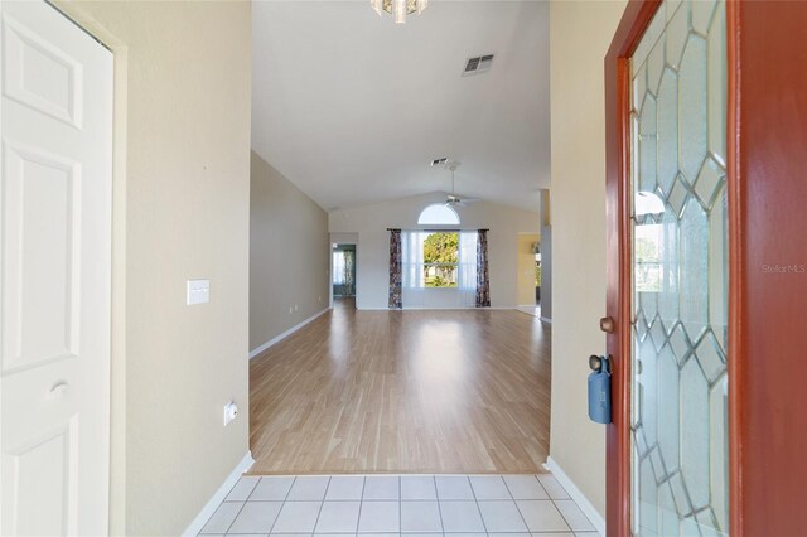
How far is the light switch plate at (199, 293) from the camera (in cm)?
147.9
